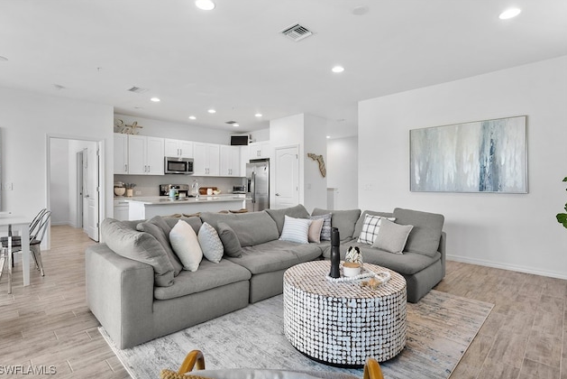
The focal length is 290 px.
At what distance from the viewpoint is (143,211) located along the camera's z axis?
15.7ft

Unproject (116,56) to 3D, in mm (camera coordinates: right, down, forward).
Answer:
(-2029, -1617, 3569)

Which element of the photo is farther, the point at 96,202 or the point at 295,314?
the point at 96,202

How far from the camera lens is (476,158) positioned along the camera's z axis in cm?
422

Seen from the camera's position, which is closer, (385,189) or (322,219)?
(322,219)

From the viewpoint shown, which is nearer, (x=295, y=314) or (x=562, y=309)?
(x=295, y=314)

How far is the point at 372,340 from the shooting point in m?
1.88

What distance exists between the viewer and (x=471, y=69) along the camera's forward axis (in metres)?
3.99

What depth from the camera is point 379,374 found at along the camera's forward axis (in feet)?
3.16

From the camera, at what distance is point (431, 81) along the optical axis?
4.47m

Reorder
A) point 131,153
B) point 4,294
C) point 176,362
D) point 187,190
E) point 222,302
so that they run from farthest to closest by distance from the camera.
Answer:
point 187,190 > point 131,153 > point 4,294 > point 222,302 > point 176,362

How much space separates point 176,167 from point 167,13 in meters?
4.83

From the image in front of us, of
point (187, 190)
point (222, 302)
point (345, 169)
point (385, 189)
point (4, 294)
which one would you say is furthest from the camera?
point (345, 169)

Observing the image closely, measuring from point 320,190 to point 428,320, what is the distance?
460 cm

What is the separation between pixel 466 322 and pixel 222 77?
13.5 ft

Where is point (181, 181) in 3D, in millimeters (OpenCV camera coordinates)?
(-2680, -202, 7740)

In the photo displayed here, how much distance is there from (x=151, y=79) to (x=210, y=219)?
2.50m

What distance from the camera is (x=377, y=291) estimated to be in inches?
78.4

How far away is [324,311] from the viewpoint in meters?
1.91

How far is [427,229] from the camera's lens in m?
3.44

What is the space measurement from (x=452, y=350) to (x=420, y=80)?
3727mm

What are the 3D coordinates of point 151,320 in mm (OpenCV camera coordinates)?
(-967, 964, 2166)

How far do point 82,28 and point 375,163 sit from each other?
14.9 feet
